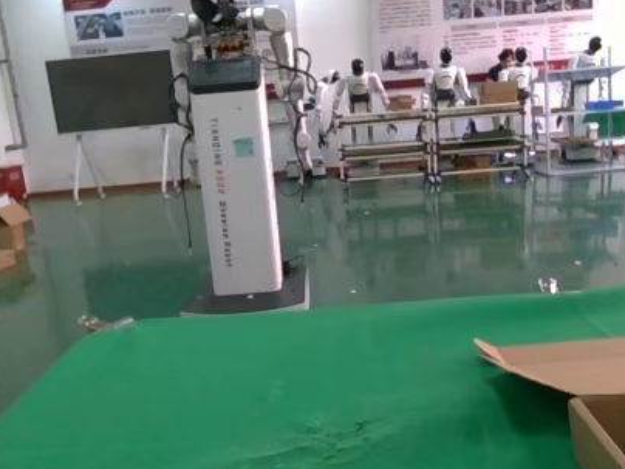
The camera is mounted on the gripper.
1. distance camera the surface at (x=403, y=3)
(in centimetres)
roughly 655.9 cm
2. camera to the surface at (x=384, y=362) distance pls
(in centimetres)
roughly 71.4 cm
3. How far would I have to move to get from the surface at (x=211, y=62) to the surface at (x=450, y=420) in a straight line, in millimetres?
roughly 2462 mm
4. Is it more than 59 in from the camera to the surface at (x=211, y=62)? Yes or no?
yes
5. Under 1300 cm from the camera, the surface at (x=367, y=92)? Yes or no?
yes
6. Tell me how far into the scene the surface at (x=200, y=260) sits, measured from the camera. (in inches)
roughly 169.1 in
